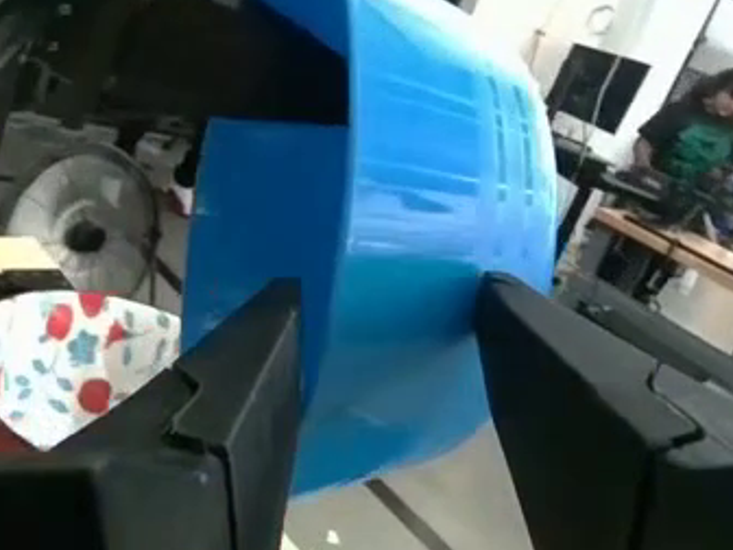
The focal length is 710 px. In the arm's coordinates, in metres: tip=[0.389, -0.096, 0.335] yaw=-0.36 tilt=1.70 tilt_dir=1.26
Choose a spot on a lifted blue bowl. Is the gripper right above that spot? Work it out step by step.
Lifted blue bowl: at (385, 228)
Spot straight below the gripper: (401, 305)
Offset right in the picture ≈ -0.007 m
Offset up in the picture ≈ -0.002 m
Picture right, in the arm's axes = (cos(yaw), sin(yaw)) = (cos(-0.36), sin(-0.36)) = (0.936, -0.352)
Picture up, in the arm's axes = (-sin(yaw), cos(yaw)) = (0.352, 0.936)
Move = offset right * picture right + offset up * picture up = -0.007 * (0.936, -0.352) + (-0.002) * (0.352, 0.936) = (-0.007, 0.001) m
New position = tip + move = (0.389, -0.096) + (-0.007, 0.001) = (0.382, -0.095) m
Distance to move = sqrt((-0.007)^2 + 0.001^2) = 0.007 m
Lined up (within 0.02 m)? 0.007 < 0.02, so yes
